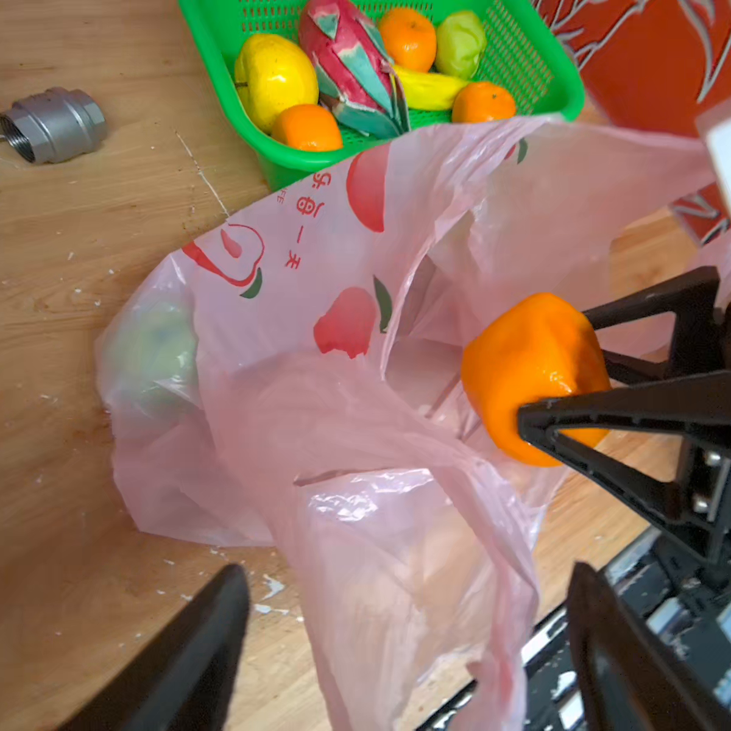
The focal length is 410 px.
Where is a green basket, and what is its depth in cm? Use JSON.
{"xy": [526, 62], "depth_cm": 48.2}
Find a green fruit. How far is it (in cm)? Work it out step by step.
Location: (461, 34)
Endpoints: (437, 43), (486, 46)
Span in the image = sqrt((486 - 437)^2 + (46 - 43)^2) = 49 px
Actual span: about 5.7 cm
Distance from the camera = focal length * actual span / span in the image = 410 * 5.7 / 49 = 47.7 cm
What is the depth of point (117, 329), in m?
0.267
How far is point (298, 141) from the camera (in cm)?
35.2
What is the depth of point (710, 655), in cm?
35.1
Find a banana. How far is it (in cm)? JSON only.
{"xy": [432, 89], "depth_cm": 47.8}
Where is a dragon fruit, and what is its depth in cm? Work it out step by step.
Location: (339, 36)
Endpoints: (318, 81), (388, 54)
Span in the image = sqrt((388 - 318)^2 + (81 - 54)^2) = 75 px
Actual span: about 7.4 cm
Distance from the camera = focal length * actual span / span in the image = 410 * 7.4 / 75 = 40.5 cm
